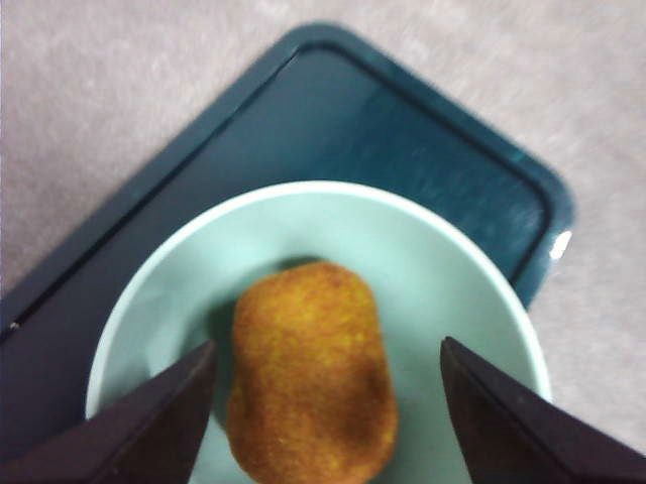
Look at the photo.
Shift needed to aim at the golden oval fruit, excluding any forward motion, in centimetres? Use signs: + is right and up.
=> -0.7, -1.2
Shift needed to aim at the bowl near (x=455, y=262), excluding any forward motion, in centimetres? Use signs: + is right and up.
=> +4.0, +1.3
Quick one: depth of the bowl, in centimetres?
=> 14.9
What's the approach-axis offset to the golden oval fruit from the fingertips, in centimetres?
=> 0.9
